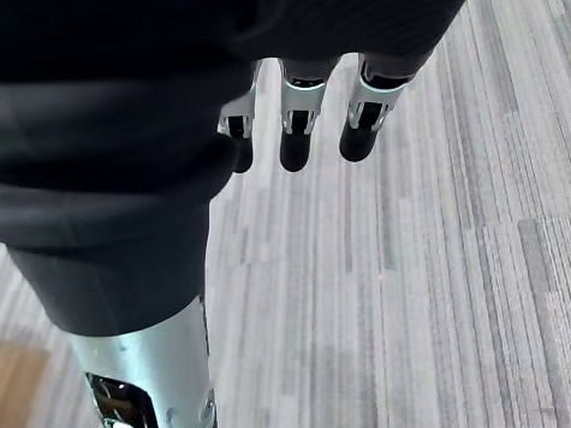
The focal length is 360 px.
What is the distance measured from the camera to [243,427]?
62.5 centimetres

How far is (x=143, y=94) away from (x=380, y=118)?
0.131 metres

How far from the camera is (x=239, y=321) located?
74.5 centimetres

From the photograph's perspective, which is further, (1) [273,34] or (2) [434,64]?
(2) [434,64]

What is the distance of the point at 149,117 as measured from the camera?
4.4cm

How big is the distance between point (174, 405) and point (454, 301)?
1.955 ft

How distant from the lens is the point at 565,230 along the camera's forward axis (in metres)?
0.575

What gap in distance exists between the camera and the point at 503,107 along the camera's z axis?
0.713 meters

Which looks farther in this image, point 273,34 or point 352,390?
point 352,390

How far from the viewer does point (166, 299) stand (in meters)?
0.061

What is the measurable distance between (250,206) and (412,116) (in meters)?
0.394

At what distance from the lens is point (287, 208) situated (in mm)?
829

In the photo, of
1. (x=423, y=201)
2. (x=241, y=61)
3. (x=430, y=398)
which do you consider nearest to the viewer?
(x=241, y=61)

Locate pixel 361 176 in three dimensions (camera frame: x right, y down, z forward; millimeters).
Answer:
(152, -76, 780)

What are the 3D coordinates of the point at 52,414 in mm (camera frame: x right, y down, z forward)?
(-644, 554, 894)

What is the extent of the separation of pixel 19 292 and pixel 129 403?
165.2 cm

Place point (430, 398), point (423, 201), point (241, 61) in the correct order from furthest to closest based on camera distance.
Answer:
1. point (423, 201)
2. point (430, 398)
3. point (241, 61)

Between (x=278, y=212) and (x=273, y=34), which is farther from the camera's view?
(x=278, y=212)

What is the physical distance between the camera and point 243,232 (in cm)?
86.3

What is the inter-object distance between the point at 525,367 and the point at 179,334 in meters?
0.587

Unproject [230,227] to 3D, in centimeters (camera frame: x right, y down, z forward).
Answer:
(-13.8, 3.4, 89.6)

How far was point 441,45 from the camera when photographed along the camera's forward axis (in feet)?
2.778

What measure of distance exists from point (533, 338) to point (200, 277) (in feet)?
1.956
